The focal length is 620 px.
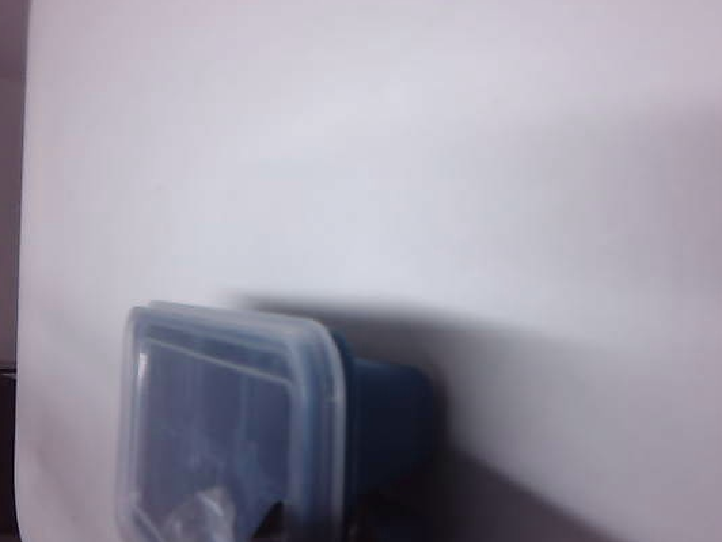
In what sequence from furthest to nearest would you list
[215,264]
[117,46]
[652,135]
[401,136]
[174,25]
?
[117,46]
[174,25]
[215,264]
[401,136]
[652,135]

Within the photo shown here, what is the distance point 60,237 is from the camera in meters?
0.42

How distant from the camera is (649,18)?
0.10 meters

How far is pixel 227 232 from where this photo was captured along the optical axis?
0.719 feet

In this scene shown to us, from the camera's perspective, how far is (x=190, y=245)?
0.803ft

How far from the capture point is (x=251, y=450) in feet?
0.42

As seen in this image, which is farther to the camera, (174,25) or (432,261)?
(174,25)

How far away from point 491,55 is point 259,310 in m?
0.11

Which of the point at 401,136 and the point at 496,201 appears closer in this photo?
the point at 496,201

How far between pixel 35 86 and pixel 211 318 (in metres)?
0.43

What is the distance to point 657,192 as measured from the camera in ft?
0.32

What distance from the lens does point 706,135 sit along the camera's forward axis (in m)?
0.09

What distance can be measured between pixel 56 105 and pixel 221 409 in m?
0.37

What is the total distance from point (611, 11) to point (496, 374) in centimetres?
6.8

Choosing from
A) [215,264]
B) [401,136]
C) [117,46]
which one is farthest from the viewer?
[117,46]

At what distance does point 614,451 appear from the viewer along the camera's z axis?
0.10 m

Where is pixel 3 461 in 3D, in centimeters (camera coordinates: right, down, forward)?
(-107.8, 57.3, 189.2)

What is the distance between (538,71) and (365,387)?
67 millimetres

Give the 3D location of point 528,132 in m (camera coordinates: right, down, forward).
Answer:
(0.032, -0.026, 0.116)

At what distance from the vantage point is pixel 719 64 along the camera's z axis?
90mm

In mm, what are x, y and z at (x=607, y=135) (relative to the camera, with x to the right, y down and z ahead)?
(42, -23, 104)

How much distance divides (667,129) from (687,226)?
1.6cm

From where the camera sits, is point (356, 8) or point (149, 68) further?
point (149, 68)
